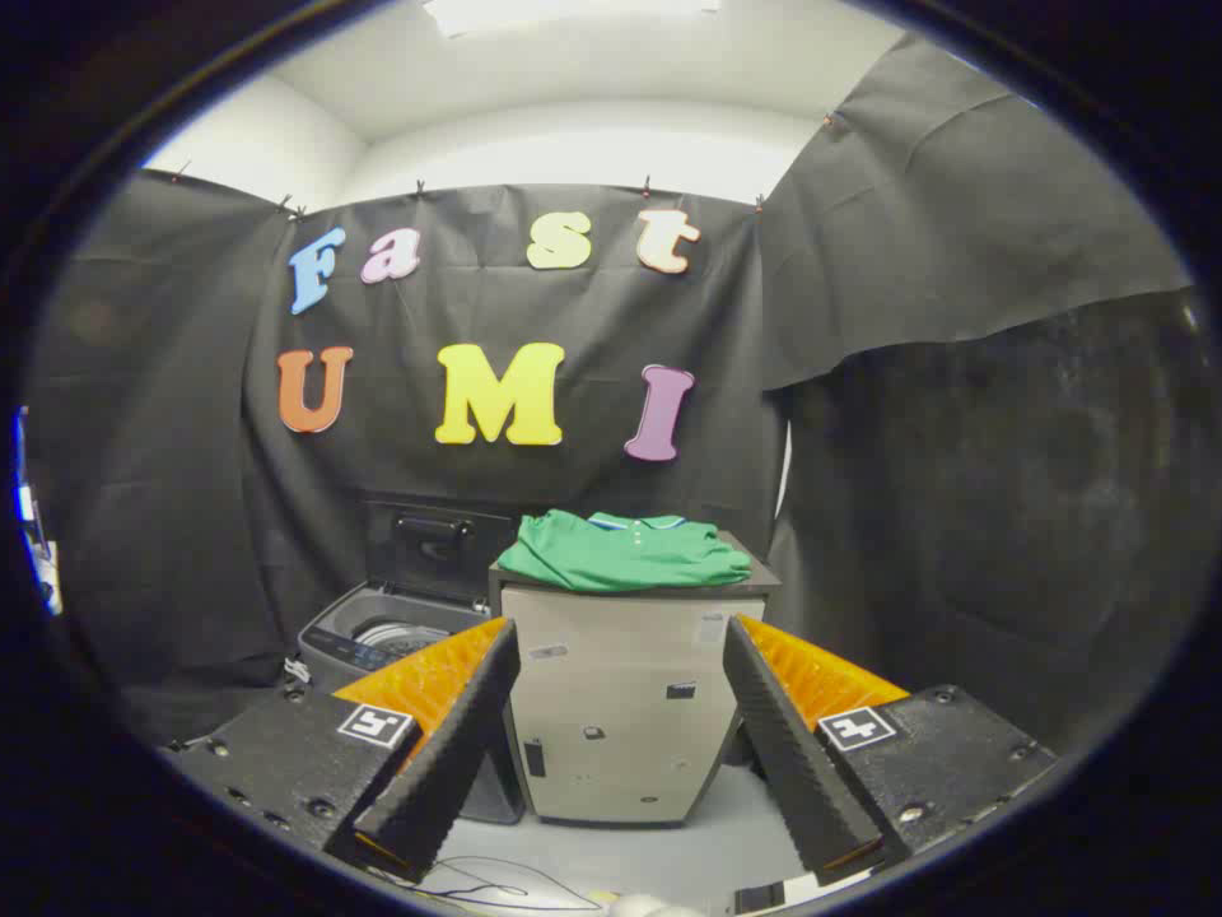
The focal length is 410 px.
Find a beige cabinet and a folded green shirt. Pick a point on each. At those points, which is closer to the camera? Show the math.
Beige cabinet: pixel (620, 713), depth ≈ 51.1 cm
Folded green shirt: pixel (621, 552), depth ≈ 57.6 cm
Comparison: 51.1 < 57.6
Answer: beige cabinet
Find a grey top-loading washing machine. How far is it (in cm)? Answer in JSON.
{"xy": [386, 633], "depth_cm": 66.6}
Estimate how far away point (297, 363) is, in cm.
97.9
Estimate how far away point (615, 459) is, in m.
1.098
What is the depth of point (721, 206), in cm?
103.6
